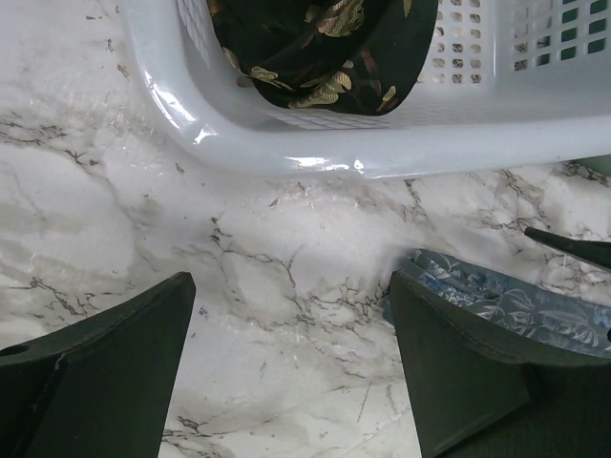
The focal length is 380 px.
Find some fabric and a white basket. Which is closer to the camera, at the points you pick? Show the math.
Fabric: at (342, 56), depth ≈ 15.9 cm
White basket: at (512, 91), depth ≈ 24.7 cm
Depths: 15.9 < 24.7
Closer: fabric
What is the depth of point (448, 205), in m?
0.268
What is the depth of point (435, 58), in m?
0.243
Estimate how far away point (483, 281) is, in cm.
27.6
